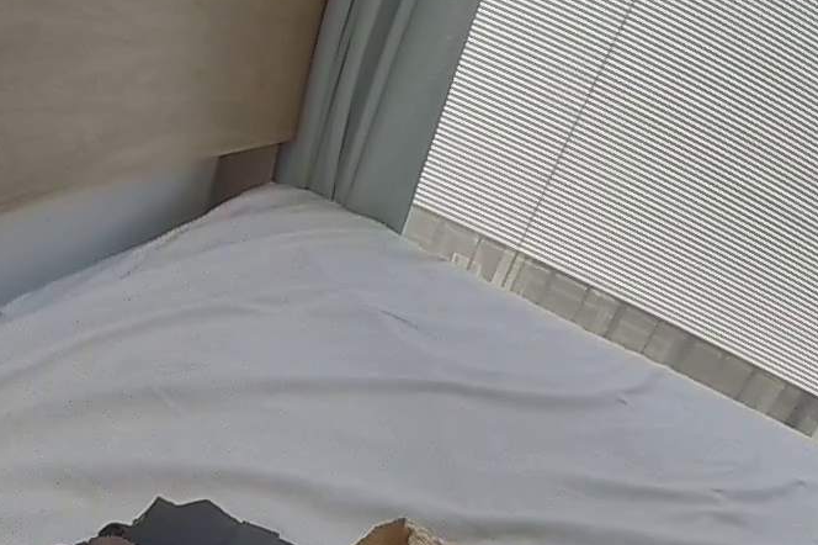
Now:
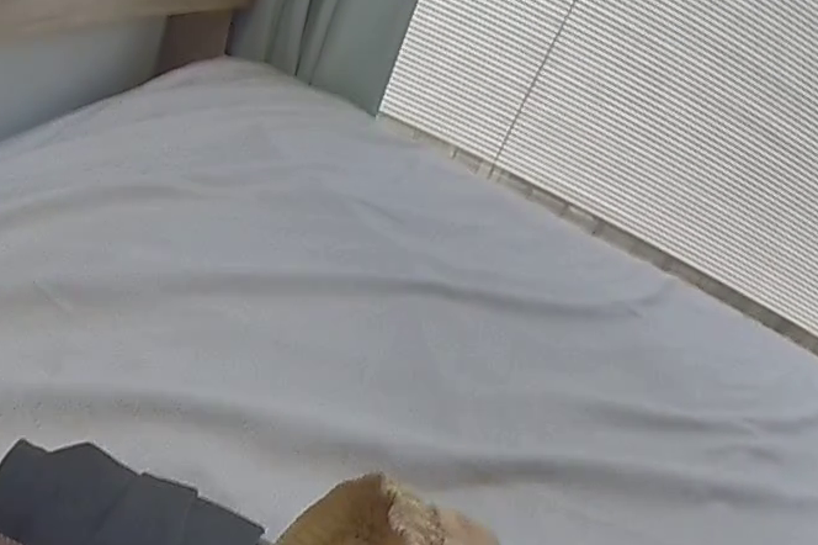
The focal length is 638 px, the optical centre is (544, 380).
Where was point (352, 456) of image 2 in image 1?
[386, 512]
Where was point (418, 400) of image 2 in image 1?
[434, 476]
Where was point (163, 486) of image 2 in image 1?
[257, 530]
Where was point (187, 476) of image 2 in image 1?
[271, 525]
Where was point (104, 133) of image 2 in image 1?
[182, 261]
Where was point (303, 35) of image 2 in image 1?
[339, 160]
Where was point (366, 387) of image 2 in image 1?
[395, 466]
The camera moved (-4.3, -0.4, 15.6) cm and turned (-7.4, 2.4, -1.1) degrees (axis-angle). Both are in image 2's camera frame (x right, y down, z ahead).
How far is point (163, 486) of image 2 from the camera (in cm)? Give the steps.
Match in image 1: (257, 530)
Lens distortion: too large to triangulate
Estimated depth ≈ 28.5 cm
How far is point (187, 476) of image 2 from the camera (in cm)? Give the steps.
Match in image 1: (271, 525)
Lens distortion: too large to triangulate
Estimated depth ≈ 34.3 cm
